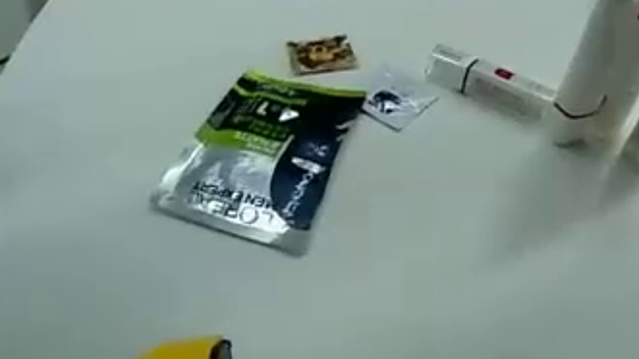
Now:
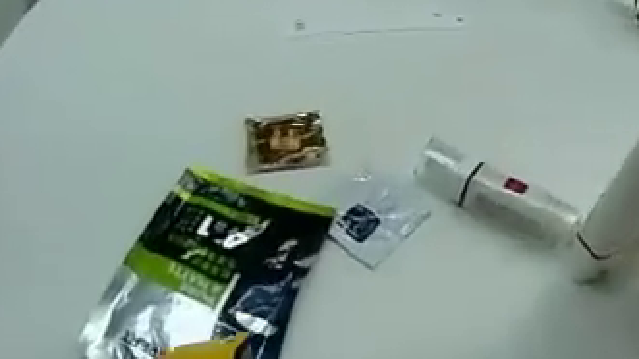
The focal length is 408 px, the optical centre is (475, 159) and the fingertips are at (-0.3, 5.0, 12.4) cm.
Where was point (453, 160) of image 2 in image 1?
[455, 59]
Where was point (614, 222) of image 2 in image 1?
[580, 89]
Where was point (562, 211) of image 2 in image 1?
[543, 93]
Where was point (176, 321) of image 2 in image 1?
[242, 169]
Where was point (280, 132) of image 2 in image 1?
[316, 49]
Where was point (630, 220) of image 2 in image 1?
[593, 89]
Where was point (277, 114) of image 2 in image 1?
[312, 39]
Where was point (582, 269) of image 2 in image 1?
[560, 132]
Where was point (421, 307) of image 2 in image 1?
[436, 155]
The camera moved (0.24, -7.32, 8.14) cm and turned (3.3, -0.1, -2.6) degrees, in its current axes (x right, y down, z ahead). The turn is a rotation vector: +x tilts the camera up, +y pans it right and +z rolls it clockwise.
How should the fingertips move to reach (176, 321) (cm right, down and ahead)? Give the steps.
Match in image 1: (242, 169)
Lens distortion: too large to triangulate
Depth by eye ≈ 16.3 cm
Right of the camera ≈ -16.1 cm
Down from the camera ≈ 8.7 cm
Offset = (right, down, depth) - fingertips = (-16.1, 8.7, 16.3) - (-0.3, 5.0, 12.4) = (-15.8, 3.7, 3.9) cm
Would closing now pinch that exact spot? no
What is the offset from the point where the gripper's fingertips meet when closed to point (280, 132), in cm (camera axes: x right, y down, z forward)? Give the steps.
Match in image 1: (316, 49)
Lens distortion: too large to triangulate
Depth by eye ≈ 30.0 cm
Right of the camera ≈ -15.6 cm
Down from the camera ≈ -2.2 cm
Offset = (right, down, depth) - fingertips = (-15.6, -2.2, 30.0) - (-0.3, 5.0, 12.4) = (-15.3, -7.2, 17.6) cm
Would closing now pinch that exact spot? no
